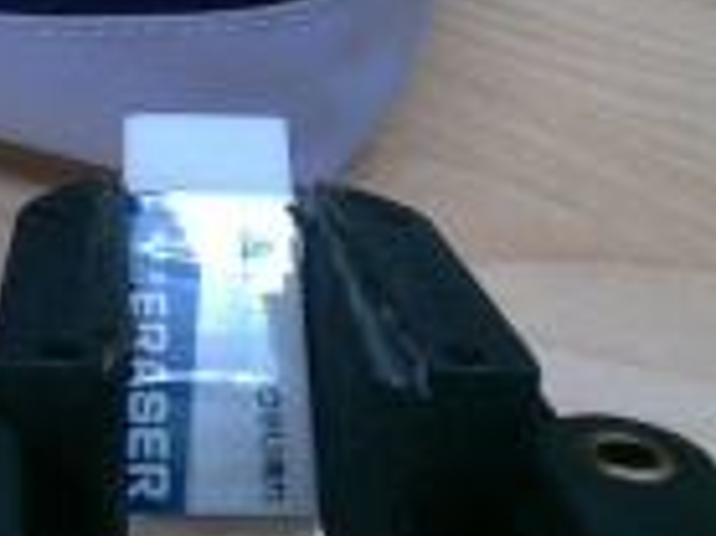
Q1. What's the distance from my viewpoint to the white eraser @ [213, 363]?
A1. 100 mm

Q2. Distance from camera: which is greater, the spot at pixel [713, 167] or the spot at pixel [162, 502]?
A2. the spot at pixel [713, 167]

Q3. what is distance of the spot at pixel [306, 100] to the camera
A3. 166 mm

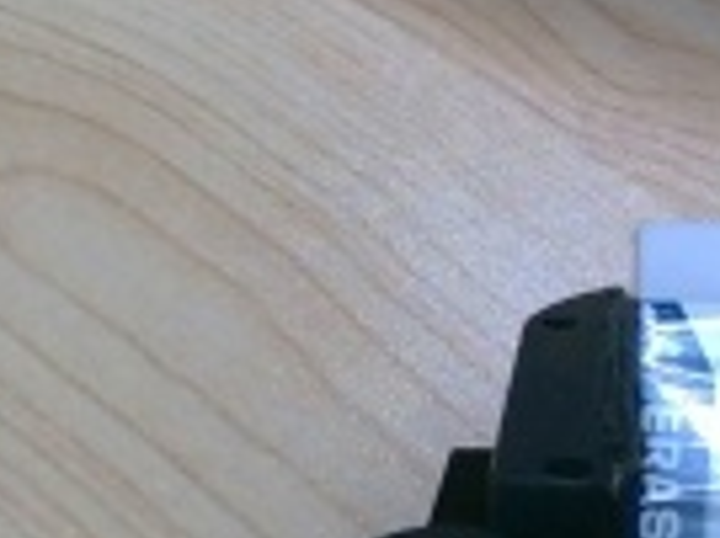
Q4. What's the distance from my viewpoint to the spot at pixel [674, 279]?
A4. 101 mm

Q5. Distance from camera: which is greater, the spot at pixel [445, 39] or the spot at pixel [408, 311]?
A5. the spot at pixel [445, 39]

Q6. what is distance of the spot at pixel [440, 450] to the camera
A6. 115 mm

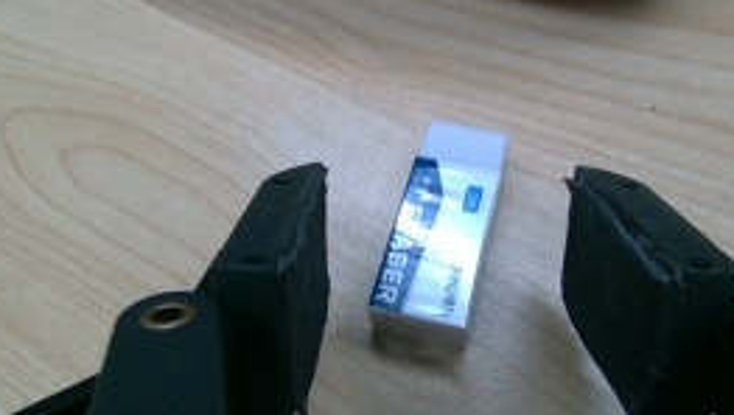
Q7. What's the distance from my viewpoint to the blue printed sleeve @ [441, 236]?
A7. 98 mm

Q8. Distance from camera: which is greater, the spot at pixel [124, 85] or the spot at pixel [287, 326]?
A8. the spot at pixel [124, 85]

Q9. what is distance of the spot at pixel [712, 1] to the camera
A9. 151 mm

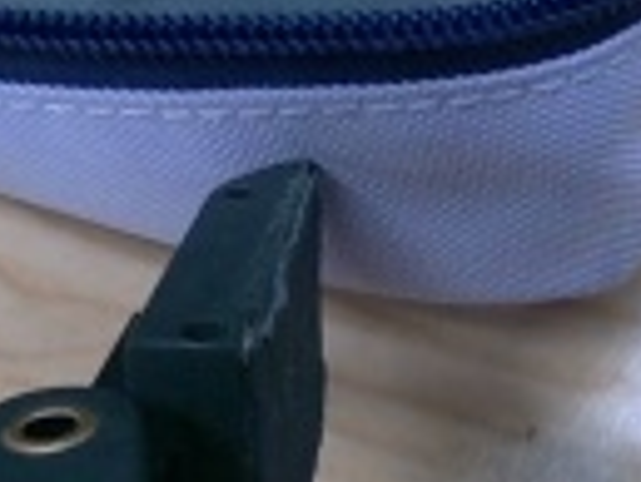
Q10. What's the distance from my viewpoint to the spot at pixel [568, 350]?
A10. 131 mm

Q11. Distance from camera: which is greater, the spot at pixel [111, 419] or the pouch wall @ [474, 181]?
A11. the pouch wall @ [474, 181]

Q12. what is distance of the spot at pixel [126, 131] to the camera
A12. 106 mm

